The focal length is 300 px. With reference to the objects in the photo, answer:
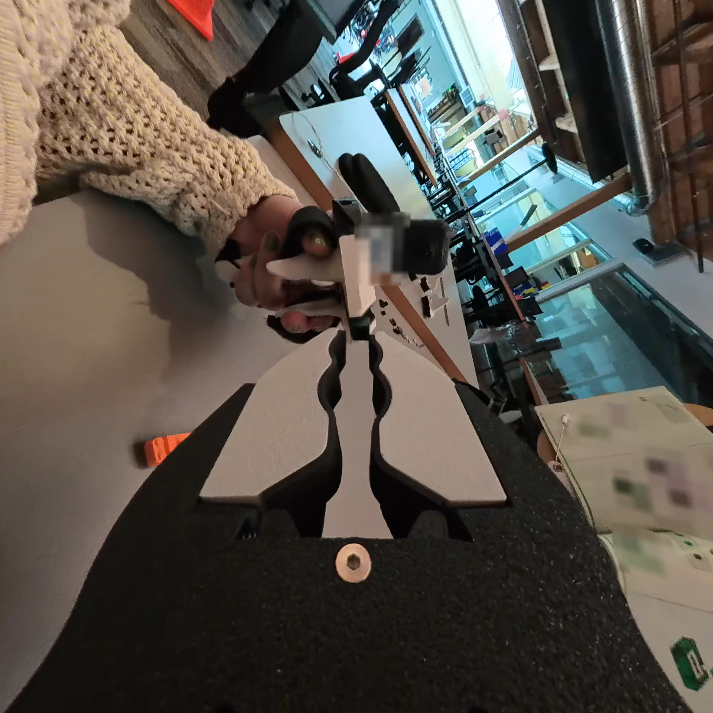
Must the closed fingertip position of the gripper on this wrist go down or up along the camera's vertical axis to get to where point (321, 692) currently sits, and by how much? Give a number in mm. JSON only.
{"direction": "down", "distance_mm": 52}

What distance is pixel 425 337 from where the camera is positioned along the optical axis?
68.6 cm

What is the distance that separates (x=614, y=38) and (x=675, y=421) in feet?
16.032

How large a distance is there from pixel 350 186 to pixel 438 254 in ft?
1.491

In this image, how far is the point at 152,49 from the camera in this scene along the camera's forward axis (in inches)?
55.50

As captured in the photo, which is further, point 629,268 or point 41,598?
point 629,268

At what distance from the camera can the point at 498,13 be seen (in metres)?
4.989

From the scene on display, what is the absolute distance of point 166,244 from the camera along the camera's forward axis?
255mm

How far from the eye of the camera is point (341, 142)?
70.6 cm

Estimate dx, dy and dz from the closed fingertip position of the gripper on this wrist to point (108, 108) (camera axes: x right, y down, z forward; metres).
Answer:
(-0.164, -0.154, 0.054)

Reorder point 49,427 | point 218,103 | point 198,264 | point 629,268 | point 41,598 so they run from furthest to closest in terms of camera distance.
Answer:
point 629,268 > point 218,103 > point 198,264 > point 49,427 > point 41,598

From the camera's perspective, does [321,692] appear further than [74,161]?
No

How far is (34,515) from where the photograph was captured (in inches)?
5.54

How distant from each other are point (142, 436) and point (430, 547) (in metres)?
0.201

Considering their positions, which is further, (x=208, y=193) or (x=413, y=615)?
(x=208, y=193)

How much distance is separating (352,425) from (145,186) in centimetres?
29.2

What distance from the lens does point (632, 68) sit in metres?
3.190

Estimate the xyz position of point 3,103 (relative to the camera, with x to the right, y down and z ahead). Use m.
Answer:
(-0.150, -0.107, 0.127)

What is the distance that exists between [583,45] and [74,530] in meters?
5.944

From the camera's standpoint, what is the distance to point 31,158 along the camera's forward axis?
0.147 meters

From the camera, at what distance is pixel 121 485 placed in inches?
6.68

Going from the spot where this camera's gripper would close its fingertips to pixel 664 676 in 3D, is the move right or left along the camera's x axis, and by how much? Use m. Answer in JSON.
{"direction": "right", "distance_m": 0.043}

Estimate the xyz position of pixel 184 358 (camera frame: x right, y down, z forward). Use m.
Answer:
(-0.131, 0.001, 0.229)

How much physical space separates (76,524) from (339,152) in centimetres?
74.3

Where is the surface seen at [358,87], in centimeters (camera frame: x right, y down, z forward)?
(2.0, -224.6, 249.3)

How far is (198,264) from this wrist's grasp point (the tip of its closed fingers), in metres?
0.206

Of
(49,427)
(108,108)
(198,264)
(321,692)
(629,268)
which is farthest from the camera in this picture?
(629,268)
